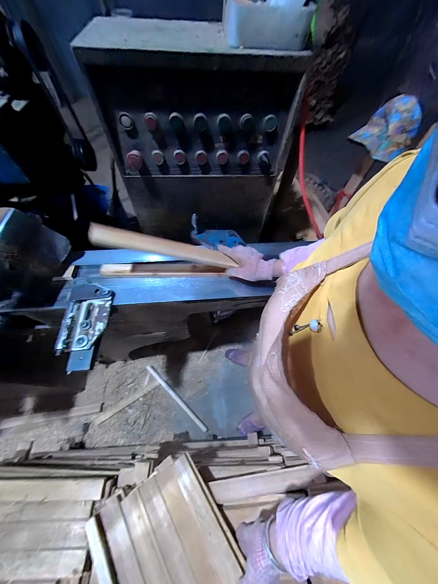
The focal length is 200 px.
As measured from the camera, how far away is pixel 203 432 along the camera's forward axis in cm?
109.7

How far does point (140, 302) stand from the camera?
60.7 cm

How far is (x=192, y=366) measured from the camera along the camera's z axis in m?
1.25

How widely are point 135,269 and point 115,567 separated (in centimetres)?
67.3

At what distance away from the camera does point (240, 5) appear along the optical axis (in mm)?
363

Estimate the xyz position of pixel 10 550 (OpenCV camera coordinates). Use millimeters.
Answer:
(-480, 594, 457)

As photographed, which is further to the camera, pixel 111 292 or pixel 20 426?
pixel 20 426

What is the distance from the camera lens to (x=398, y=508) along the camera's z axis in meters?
0.15

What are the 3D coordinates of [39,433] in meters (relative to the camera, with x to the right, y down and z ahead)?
(-0.956, 0.753, 1.057)

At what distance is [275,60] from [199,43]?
167 mm

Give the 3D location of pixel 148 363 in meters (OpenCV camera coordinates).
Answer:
(-0.439, 0.448, 1.243)

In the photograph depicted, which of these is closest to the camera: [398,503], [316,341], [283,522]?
[398,503]

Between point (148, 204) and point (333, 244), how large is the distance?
21.96 inches

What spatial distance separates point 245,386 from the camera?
1.19m

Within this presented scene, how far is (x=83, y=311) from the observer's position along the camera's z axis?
21.97 inches

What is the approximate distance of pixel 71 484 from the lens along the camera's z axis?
0.53 metres

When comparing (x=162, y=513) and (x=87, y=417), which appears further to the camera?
(x=87, y=417)

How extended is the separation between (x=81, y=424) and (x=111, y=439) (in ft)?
0.60

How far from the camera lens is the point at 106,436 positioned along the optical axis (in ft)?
3.52

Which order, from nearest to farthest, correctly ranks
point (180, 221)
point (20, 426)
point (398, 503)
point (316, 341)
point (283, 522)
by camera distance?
point (398, 503) → point (316, 341) → point (283, 522) → point (180, 221) → point (20, 426)

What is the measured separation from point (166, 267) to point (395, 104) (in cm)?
102.5

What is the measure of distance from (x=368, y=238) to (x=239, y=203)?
50.3cm

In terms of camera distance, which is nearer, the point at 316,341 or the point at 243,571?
the point at 316,341
